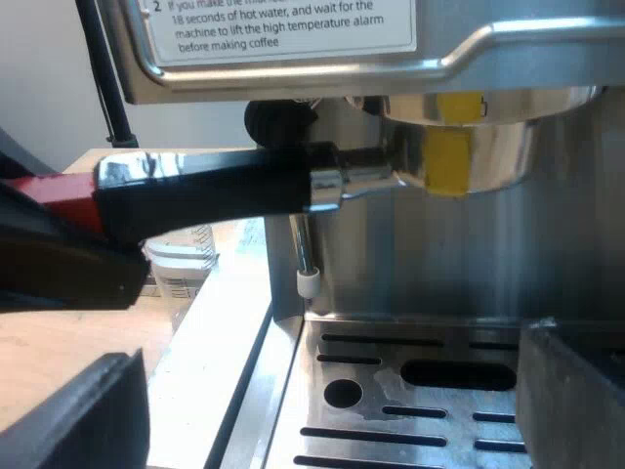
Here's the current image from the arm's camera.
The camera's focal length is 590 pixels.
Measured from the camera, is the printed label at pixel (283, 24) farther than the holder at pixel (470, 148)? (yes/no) No
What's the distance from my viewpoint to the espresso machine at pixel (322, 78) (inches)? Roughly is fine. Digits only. 6
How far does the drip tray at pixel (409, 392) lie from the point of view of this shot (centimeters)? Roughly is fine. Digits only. 29
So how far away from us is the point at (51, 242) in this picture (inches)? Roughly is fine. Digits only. 7
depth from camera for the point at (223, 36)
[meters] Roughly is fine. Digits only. 0.16
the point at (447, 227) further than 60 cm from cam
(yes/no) No
